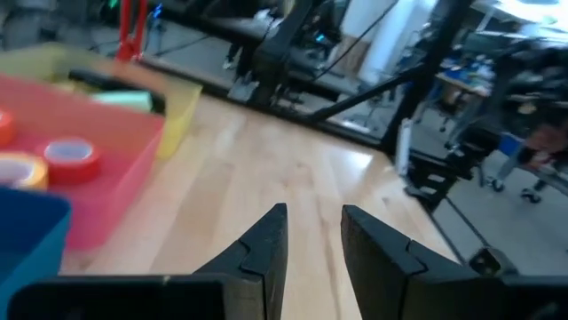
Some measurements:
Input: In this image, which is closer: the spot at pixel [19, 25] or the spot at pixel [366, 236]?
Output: the spot at pixel [366, 236]
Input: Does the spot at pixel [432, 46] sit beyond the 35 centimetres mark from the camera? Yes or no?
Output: yes
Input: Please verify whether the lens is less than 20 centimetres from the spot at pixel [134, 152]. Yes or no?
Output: no
